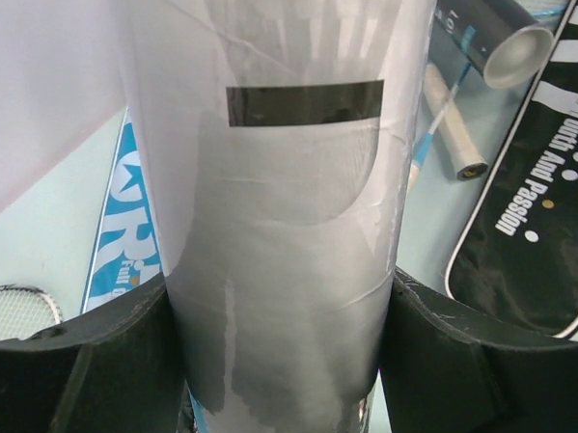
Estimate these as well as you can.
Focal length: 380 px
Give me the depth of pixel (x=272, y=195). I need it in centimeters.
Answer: 7.0cm
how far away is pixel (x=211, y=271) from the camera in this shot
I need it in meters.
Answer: 0.081m
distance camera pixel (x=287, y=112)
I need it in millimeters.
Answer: 63mm
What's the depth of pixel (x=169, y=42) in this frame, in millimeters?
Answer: 63mm
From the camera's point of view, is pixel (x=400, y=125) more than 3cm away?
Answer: yep
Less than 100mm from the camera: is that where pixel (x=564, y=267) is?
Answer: nope
